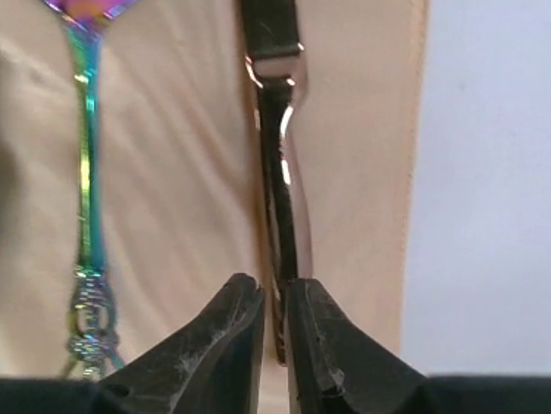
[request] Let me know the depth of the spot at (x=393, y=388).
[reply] around 7.5 cm
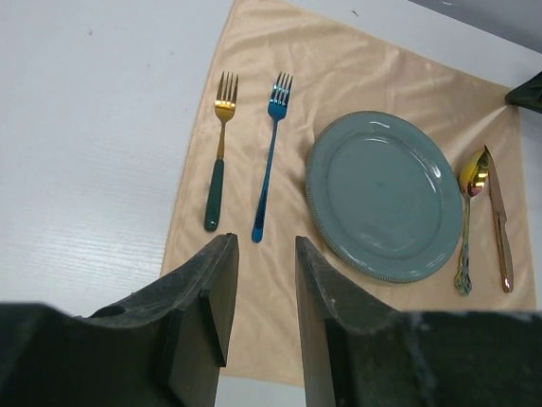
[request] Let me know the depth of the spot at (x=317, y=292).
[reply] around 8.6 cm
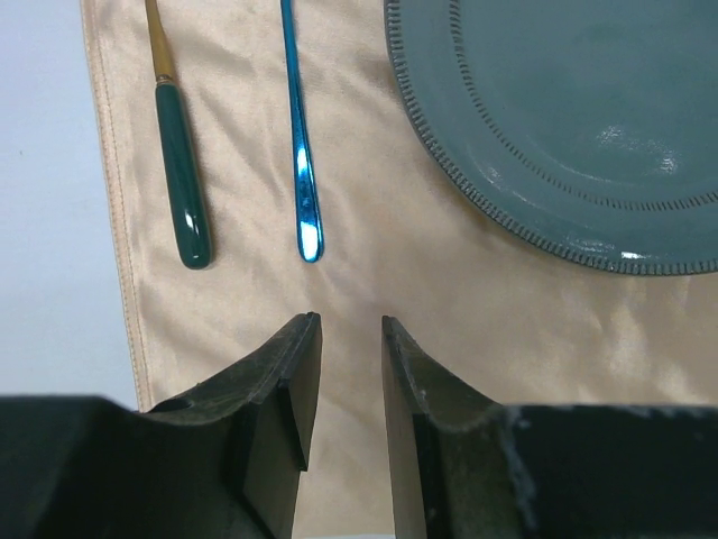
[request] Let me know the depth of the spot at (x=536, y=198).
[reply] around 17.8 cm
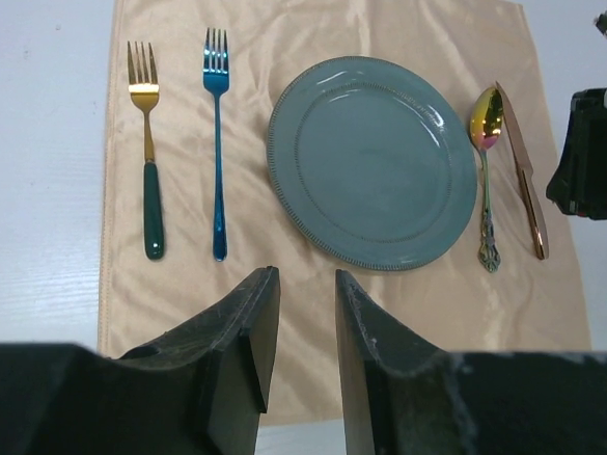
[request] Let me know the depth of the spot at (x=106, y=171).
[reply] around 33.7 cm
